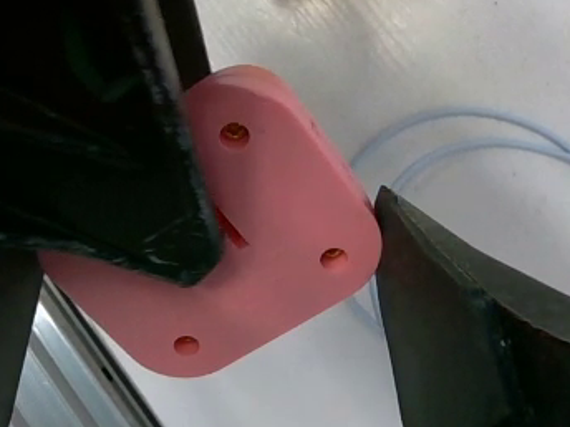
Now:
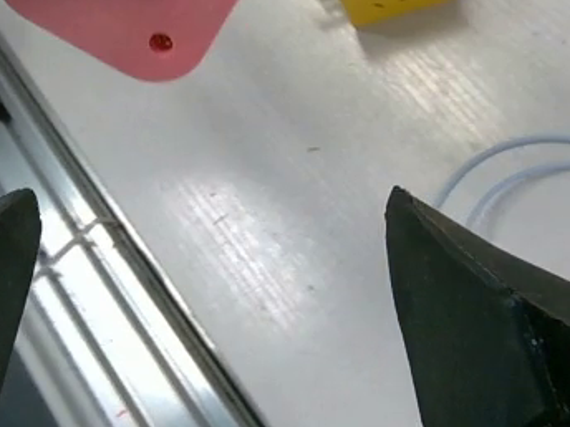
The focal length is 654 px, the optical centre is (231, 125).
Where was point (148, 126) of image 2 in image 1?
hidden
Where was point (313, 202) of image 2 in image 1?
hidden
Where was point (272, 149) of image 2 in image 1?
hidden
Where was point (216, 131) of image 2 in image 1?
hidden
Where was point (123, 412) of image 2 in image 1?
out of view
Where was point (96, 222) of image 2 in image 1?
out of view
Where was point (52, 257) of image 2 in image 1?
out of view
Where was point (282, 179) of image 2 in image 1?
hidden
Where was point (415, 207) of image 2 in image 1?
on the gripper
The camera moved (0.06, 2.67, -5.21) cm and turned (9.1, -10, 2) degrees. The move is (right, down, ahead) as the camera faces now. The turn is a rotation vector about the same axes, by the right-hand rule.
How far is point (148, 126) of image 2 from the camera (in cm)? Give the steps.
Match in image 1: hidden, so can't triangulate
Depth ≈ 39.7 cm
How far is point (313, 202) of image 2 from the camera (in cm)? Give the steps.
Match in image 1: hidden, so can't triangulate
Depth ≈ 34.9 cm
